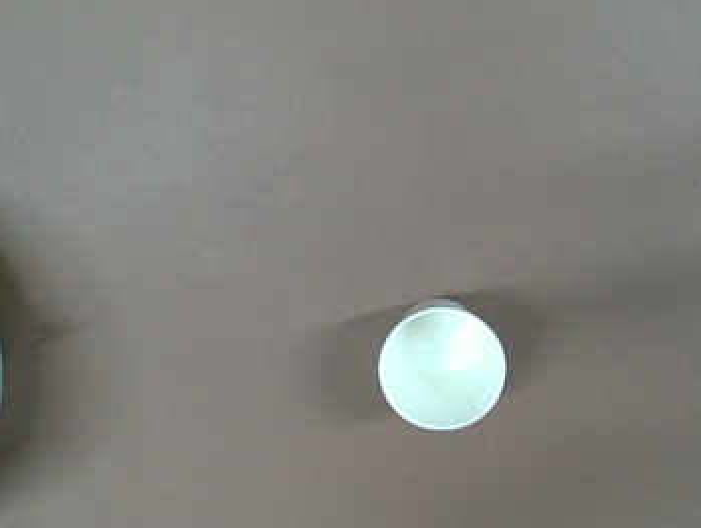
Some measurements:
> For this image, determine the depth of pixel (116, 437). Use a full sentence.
The camera depth at pixel (116, 437) is 57.3 cm.
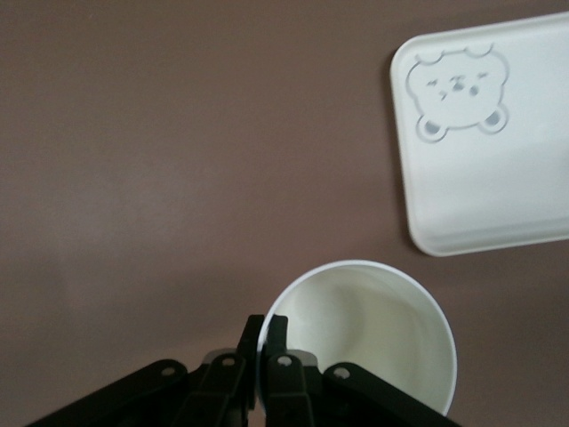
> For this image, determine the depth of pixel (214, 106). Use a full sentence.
The camera depth at pixel (214, 106) is 35.9 cm.
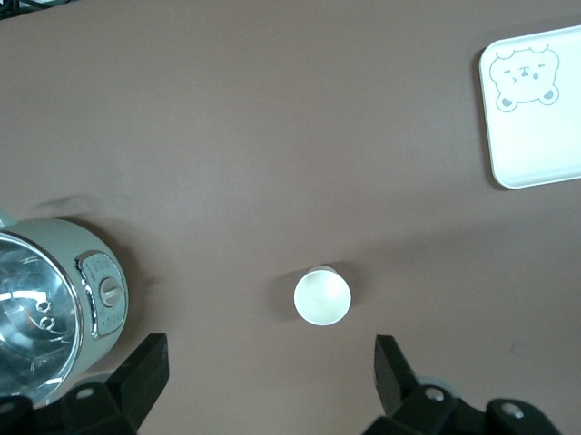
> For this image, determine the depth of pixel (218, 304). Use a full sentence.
The camera depth at pixel (218, 304) is 56.9 cm.
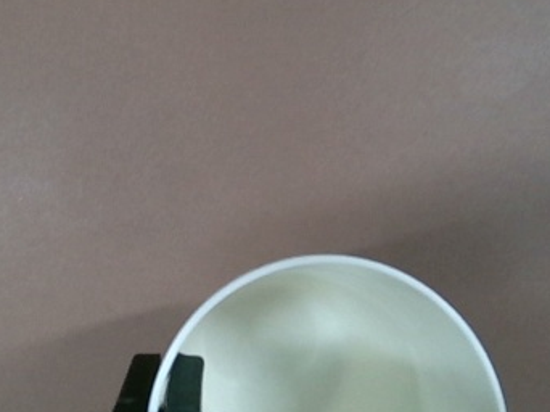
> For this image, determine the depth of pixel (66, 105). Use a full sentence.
The camera depth at pixel (66, 105) is 25.7 cm.
